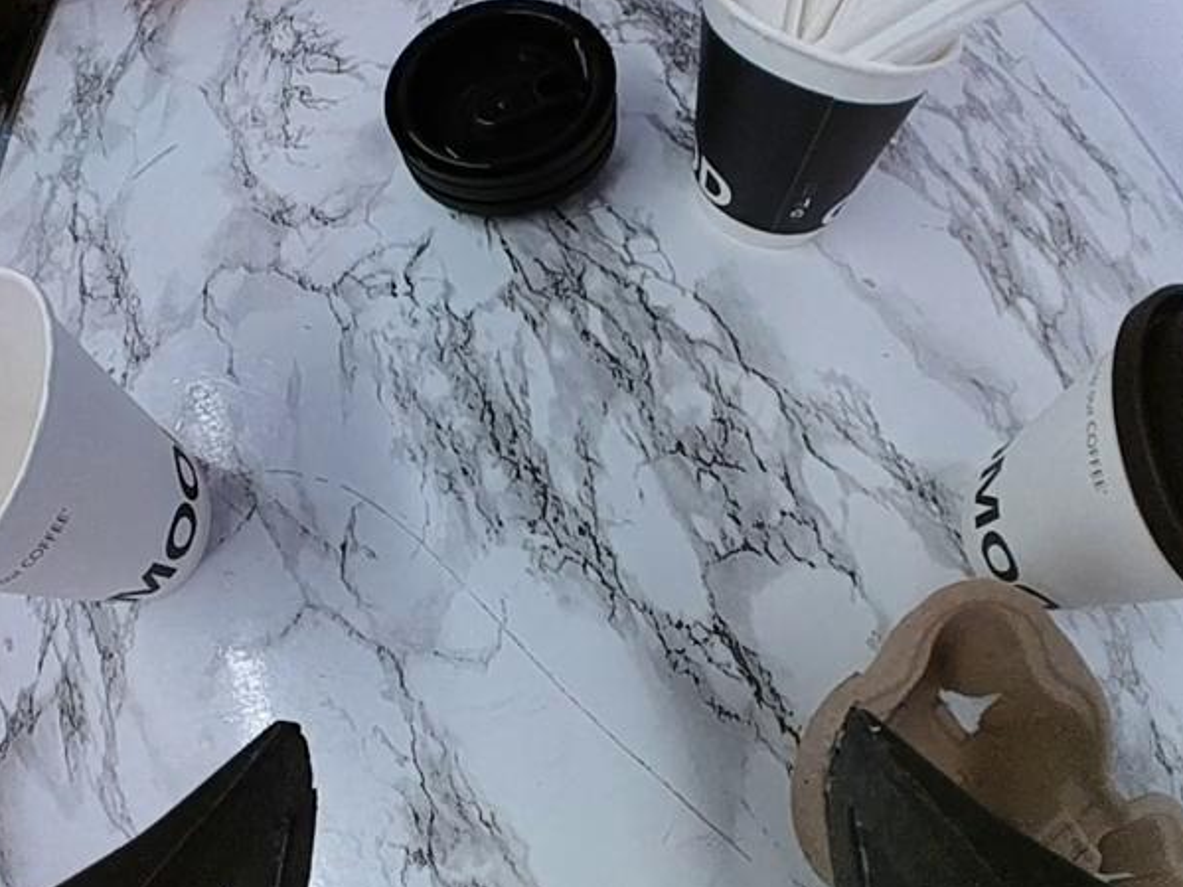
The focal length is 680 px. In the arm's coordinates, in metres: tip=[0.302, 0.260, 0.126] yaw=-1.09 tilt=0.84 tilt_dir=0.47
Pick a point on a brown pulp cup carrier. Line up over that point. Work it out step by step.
Brown pulp cup carrier: pixel (982, 641)
Where the gripper would land: (564, 725)
Offset right in the image ~ 0.130 m
Offset up in the image ~ 0.016 m
Image right, in the arm's axes = (cos(yaw), sin(yaw)) = (cos(-1.09), sin(-1.09)) = (0.462, -0.887)
Image up, in the arm's axes = (-sin(yaw), cos(yaw)) = (0.887, 0.462)
Move = offset right * image right + offset up * image up = 0.130 * (0.462, -0.887) + 0.016 * (0.887, 0.462) = (0.074, -0.108) m
New position = tip + move = (0.302, 0.260) + (0.074, -0.108) = (0.376, 0.152) m
Distance to move = sqrt(0.074**2 + (-0.108)**2) = 0.131 m
Lined up to begin with (within 0.02 m)? 0.131 >= 0.02, so no
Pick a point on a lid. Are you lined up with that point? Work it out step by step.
Lid: pixel (498, 109)
Where the gripper would land: (564, 725)
Offset right in the image ~ -0.025 m
Offset up in the image ~ 0.224 m
Image right, in the arm's axes = (cos(yaw), sin(yaw)) = (cos(-1.09), sin(-1.09)) = (0.462, -0.887)
Image up, in the arm's axes = (-sin(yaw), cos(yaw)) = (0.887, 0.462)
Move = offset right * image right + offset up * image up = -0.025 * (0.462, -0.887) + 0.224 * (0.887, 0.462) = (0.187, 0.126) m
New position = tip + move = (0.302, 0.260) + (0.187, 0.126) = (0.489, 0.386) m
Distance to move = sqrt(0.187**2 + 0.126**2) = 0.225 m
Lined up (within 0.02 m)? 0.225 >= 0.02, so no
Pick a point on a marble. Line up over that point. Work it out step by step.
Marble: pixel (587, 479)
Where the gripper would land: (564, 725)
Offset right in the image ~ 0.009 m
Offset up in the image ~ 0.081 m
Image right, in the arm's axes = (cos(yaw), sin(yaw)) = (cos(-1.09), sin(-1.09)) = (0.462, -0.887)
Image up, in the arm's axes = (-sin(yaw), cos(yaw)) = (0.887, 0.462)
Move = offset right * image right + offset up * image up = 0.009 * (0.462, -0.887) + 0.081 * (0.887, 0.462) = (0.076, 0.029) m
New position = tip + move = (0.302, 0.260) + (0.076, 0.029) = (0.378, 0.289) m
Distance to move = sqrt(0.076**2 + 0.029**2) = 0.081 m
Lined up to begin with (within 0.02 m)? 0.081 >= 0.02, so no
